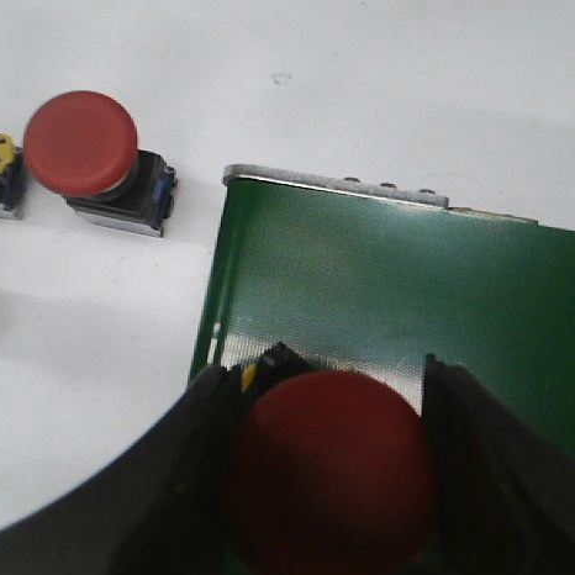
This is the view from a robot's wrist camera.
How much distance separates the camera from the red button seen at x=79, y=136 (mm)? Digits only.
207
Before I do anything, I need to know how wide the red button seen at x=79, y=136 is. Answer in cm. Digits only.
3.7
